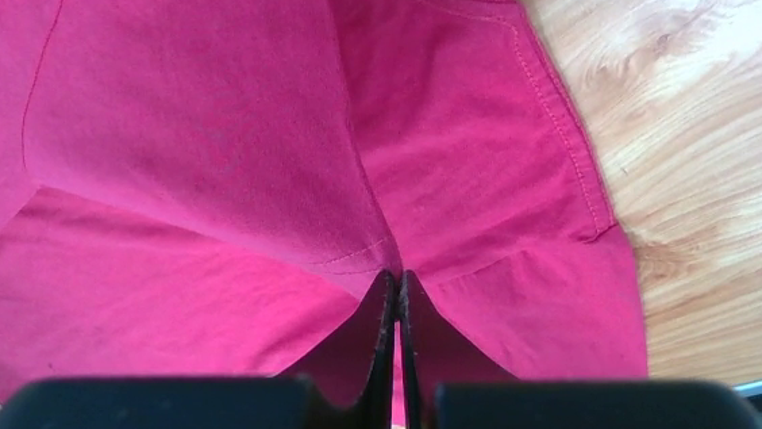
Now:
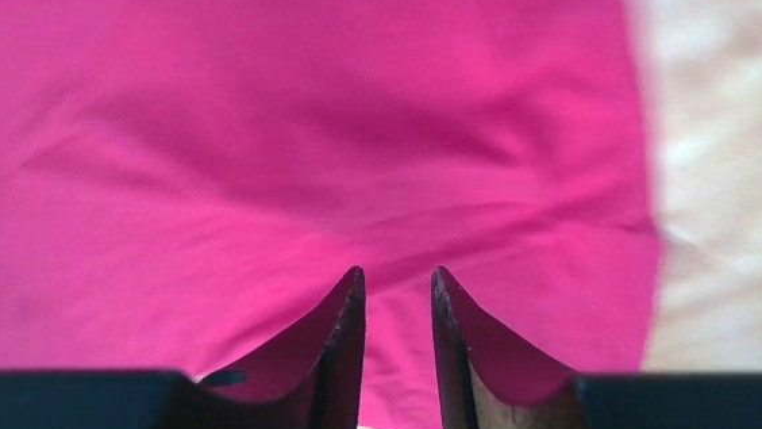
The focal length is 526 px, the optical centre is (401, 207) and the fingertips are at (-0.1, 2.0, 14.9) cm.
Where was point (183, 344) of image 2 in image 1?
[226, 358]
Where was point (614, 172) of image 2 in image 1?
[555, 186]
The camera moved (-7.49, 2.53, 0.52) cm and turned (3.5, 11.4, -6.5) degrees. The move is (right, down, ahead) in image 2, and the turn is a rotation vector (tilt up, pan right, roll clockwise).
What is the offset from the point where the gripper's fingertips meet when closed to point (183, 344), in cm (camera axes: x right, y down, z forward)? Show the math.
In image 1: (226, 358)
Lens distortion: small
With the camera's turn undone = (226, 358) rotated by (-3.5, -11.4, 6.5) degrees = (74, 380)
Parallax in x = 74 − 183 = -109 px
Pixels from centre = 74 − 401 = -327 px
Depth = (focal length × move right − pixels from centre × move ahead) / parallax = (526 × (-7.49) − (-327) × 0.52) / (-109) = (-3939.74 − (-170.04)) / (-109) = -3769.7 / (-109) = 34.6 cm
Right of the camera ≈ -14.5 cm
Down from the camera ≈ 9.1 cm
From the fingertips = (right, down, depth) − fingertips = (-14.5, 9.1, 34.6) − (-0.1, 2.0, 14.9) = (-14.4, 7.1, 19.7) cm
Would the fingertips close on that exact spot? no
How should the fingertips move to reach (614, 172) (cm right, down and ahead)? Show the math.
In image 1: (555, 186)
Lens distortion: small
With the camera's turn undone = (555, 186) rotated by (-3.5, -11.4, 6.5) degrees = (446, 229)
Parallax in x = 446 − 614 = -168 px
Pixels from centre = 446 − 401 = 45 px
Depth = (focal length × move right − pixels from centre × move ahead) / parallax = (526 × (-7.49) − 45 × 0.52) / (-168) = (-3939.74 − 23.4) / (-168) = -3963.14 / (-168) = 23.6 cm
Right of the camera = (x − centre x) × depth / focal length = (614 − 401) × 23.6 / 526 = 9.6 cm
Down from the camera = (y − centre y) × depth / focal length = (172 − 207) × 23.6 / 526 = -1.6 cm
From the fingertips = (right, down, depth) − fingertips = (9.6, -1.6, 23.6) − (-0.1, 2.0, 14.9) = (9.7, -3.6, 8.7) cm
Would the fingertips close on that exact spot? no
